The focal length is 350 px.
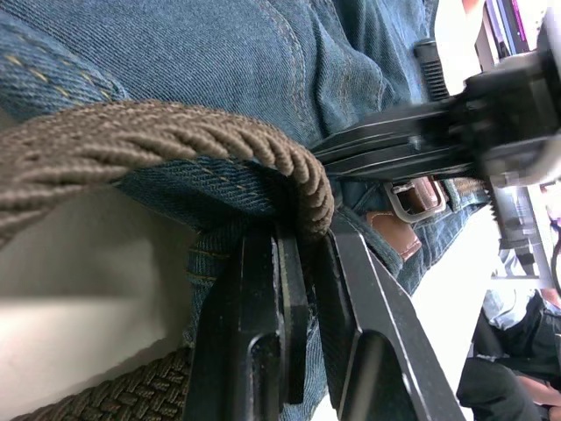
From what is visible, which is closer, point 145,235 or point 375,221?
point 145,235

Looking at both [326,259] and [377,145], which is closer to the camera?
[326,259]

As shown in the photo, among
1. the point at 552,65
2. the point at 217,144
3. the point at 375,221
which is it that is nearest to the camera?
the point at 217,144

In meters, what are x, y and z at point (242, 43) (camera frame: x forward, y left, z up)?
(0.116, 0.013, 0.055)

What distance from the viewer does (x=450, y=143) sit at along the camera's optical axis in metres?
0.150

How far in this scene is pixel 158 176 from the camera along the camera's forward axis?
0.073 meters

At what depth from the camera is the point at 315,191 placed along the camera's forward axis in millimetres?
74

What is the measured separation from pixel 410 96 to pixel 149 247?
0.723ft

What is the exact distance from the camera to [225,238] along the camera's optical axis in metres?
0.085

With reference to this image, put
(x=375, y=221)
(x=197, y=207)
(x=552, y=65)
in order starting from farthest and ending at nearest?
(x=375, y=221) > (x=552, y=65) > (x=197, y=207)

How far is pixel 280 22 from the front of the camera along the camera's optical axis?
14.0 cm

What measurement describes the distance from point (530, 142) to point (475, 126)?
0.021m

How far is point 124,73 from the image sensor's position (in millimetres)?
84

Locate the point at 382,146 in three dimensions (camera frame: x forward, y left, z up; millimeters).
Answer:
(149, -44, 26)

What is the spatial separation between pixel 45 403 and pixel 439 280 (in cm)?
27.0

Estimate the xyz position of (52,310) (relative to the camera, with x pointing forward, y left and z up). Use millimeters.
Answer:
(83, 55, -25)

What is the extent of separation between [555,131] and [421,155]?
47 mm

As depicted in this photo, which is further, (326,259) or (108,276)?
(108,276)

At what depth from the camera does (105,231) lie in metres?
0.093

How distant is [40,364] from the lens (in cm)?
8.0

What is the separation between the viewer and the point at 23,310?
7.9 centimetres

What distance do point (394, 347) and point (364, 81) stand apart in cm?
17.5
